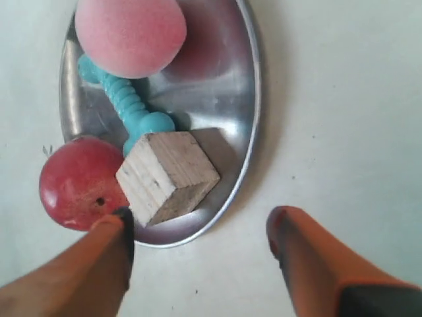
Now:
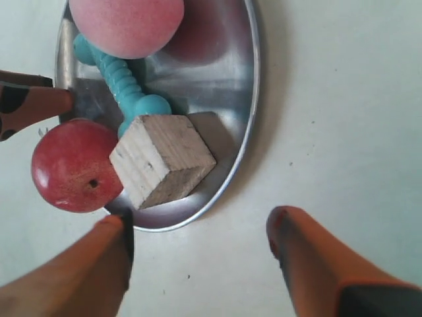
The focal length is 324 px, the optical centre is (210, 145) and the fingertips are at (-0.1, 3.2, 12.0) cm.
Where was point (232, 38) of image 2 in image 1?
[233, 57]
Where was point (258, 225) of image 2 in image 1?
[263, 239]
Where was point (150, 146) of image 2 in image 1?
[156, 164]
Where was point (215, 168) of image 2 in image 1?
[219, 183]
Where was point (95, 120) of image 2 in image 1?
[99, 137]
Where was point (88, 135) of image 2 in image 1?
[94, 154]
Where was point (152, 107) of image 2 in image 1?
[156, 125]
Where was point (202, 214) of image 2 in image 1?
[208, 229]
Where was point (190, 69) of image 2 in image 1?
[192, 85]
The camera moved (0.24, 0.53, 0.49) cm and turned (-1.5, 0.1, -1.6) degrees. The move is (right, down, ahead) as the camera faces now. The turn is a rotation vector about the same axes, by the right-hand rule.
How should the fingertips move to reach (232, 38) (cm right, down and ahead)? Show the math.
In image 1: (233, 57)
Lens distortion: small, but the point shifts too little to triangulate reliably
Depth by eye ≈ 23.2 cm
Right of the camera = (x − centre x) × depth / focal length = (232 − 210) × 23.2 / 324 = 1.6 cm
Down from the camera = (y − centre y) × depth / focal length = (38 − 145) × 23.2 / 324 = -7.7 cm
Offset = (right, down, depth) − fingertips = (1.6, -7.7, 23.2) − (-0.1, 3.2, 12.0) = (1.7, -10.9, 11.2) cm
Between the fingers? no
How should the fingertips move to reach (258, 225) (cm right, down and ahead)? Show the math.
In image 1: (263, 239)
Lens distortion: small
Corrected for the turn = (263, 239) rotated by (1.5, -0.1, 1.6) degrees = (260, 231)
Shift in y = 231 − 225 = 6 px, too small to triangulate
Depth by eye ≈ 23.1 cm
Right of the camera = (x − centre x) × depth / focal length = (258 − 210) × 23.1 / 324 = 3.4 cm
Down from the camera = (y − centre y) × depth / focal length = (225 − 145) × 23.1 / 324 = 5.7 cm
Offset = (right, down, depth) − fingertips = (3.4, 5.7, 23.1) − (-0.1, 3.2, 12.0) = (3.5, 2.5, 11.1) cm
Between the fingers? no
